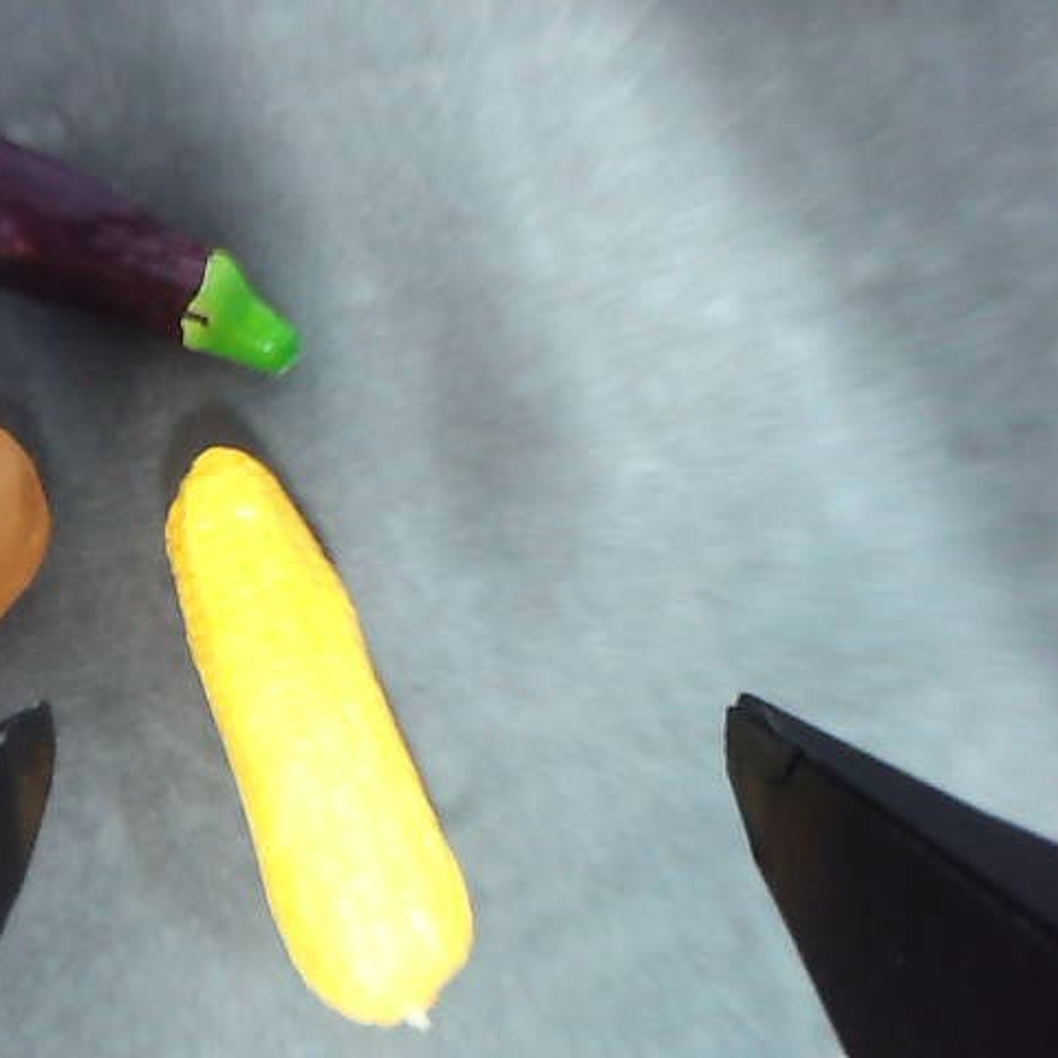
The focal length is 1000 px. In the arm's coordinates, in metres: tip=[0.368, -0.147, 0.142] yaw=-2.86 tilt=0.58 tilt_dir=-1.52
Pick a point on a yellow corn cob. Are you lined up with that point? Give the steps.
Yellow corn cob: pixel (364, 887)
Spot straight below the gripper: (334, 736)
Gap right in the image ≈ 0.007 m
Gap up in the image ≈ -0.031 m
Image right, in the arm's axes = (cos(yaw), sin(yaw)) = (cos(-2.86), sin(-2.86)) = (-0.961, -0.278)
Image up, in the arm's axes = (-sin(yaw), cos(yaw)) = (0.278, -0.961)
Move = gap right · image right + gap up · image up = 0.007 · (-0.961, -0.278) + (-0.031) · (0.278, -0.961) = (-0.015, 0.028) m
New position = tip + move = (0.368, -0.147) + (-0.015, 0.028) = (0.353, -0.119) m
Length of the move = √((-0.015)² + 0.028²) = 0.032 m
Lined up (within 0.02 m)? 0.032 ≥ 0.02, so no
